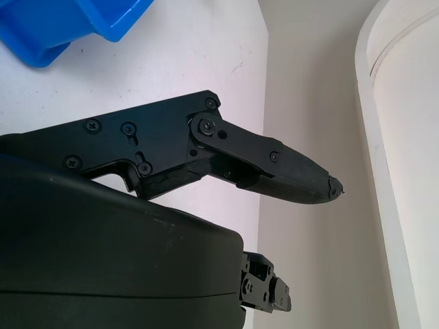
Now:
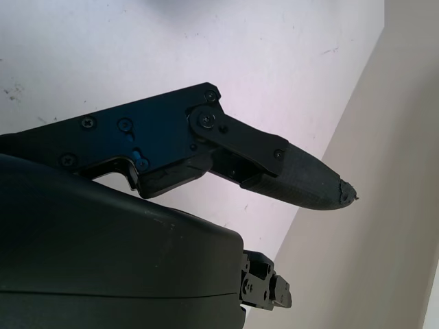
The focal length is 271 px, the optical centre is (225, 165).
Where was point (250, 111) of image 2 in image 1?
hidden
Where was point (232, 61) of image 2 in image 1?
hidden
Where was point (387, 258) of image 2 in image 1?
[342, 237]
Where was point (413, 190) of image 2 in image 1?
[340, 172]
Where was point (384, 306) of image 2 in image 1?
[355, 278]
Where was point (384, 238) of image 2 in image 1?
[334, 220]
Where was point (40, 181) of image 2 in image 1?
on the gripper
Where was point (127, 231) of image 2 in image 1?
on the gripper
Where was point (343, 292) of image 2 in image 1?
[320, 281]
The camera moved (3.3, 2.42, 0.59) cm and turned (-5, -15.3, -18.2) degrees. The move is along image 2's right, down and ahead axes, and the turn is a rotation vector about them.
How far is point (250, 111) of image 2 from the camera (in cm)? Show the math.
Match in image 1: hidden, so can't triangulate
Depth by eye ≈ 34.7 cm
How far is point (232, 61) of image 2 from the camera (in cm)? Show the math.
Match in image 1: hidden, so can't triangulate
Depth by eye ≈ 30.4 cm
